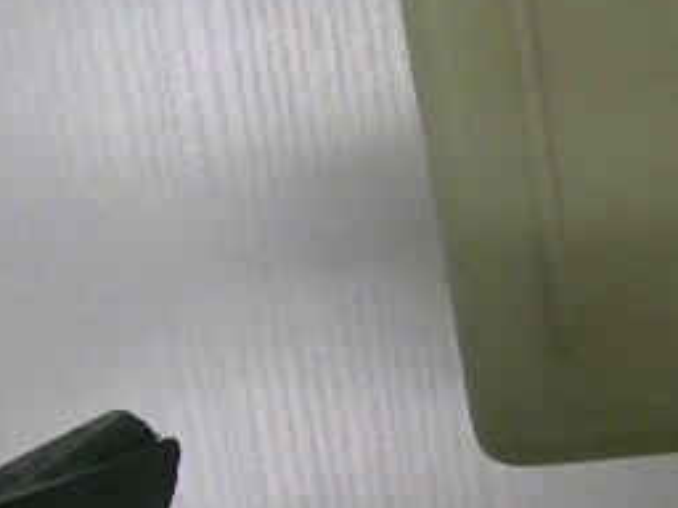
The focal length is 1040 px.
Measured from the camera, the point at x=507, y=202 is 12.0 cm away.
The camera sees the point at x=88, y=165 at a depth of 22.3 cm.
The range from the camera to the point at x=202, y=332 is 22.5 cm.
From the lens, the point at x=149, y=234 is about 22.3 cm away.
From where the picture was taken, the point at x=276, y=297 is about 22.1 cm away.
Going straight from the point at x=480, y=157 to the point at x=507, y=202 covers 0.6 cm.
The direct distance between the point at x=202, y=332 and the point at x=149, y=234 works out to 2.3 cm.
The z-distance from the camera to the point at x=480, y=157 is 12.0 cm.
